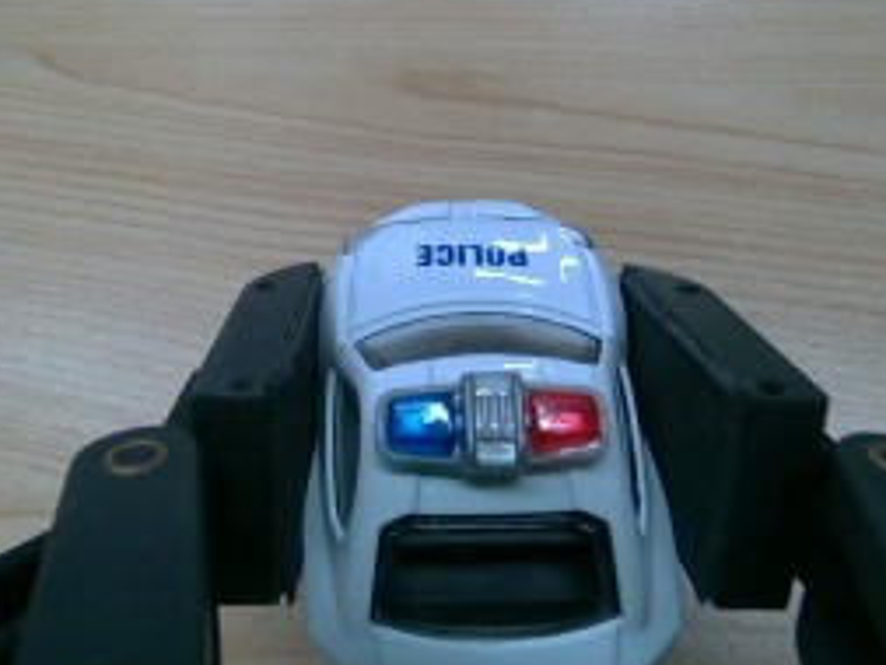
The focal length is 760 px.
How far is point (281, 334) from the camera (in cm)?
8.3
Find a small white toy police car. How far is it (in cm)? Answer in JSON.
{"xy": [492, 582], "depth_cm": 7.5}
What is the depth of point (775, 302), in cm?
13.2
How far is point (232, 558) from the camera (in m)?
0.08
